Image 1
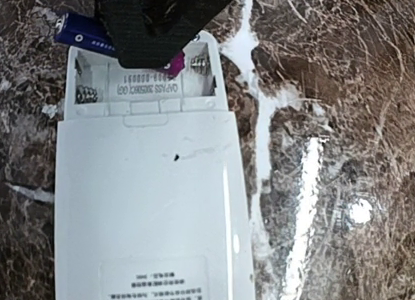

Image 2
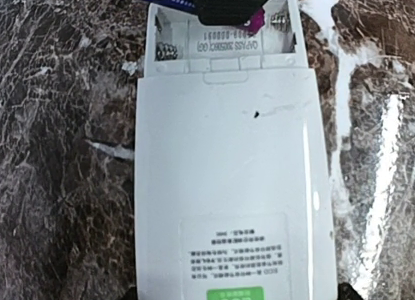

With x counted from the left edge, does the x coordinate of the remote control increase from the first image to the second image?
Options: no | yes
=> yes
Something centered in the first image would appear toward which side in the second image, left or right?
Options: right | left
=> right
